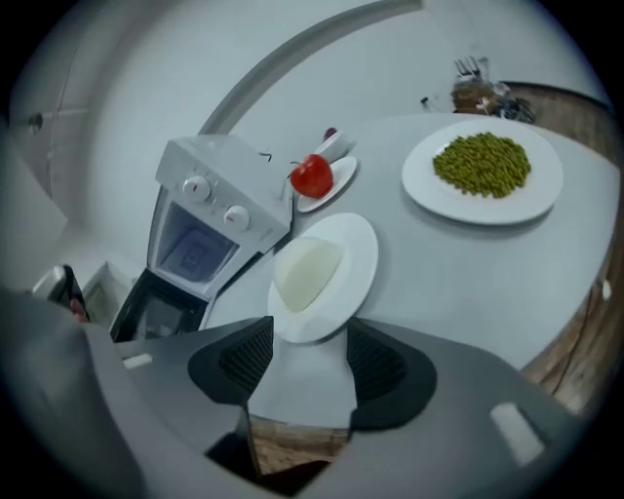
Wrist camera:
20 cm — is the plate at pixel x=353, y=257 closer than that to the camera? Yes.
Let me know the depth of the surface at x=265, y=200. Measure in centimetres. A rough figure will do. Approx. 24 cm.
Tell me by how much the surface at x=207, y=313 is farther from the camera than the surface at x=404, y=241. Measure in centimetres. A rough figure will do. Approx. 29 cm.
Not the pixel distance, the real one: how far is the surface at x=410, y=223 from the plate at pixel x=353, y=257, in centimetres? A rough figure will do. Approx. 7 cm.
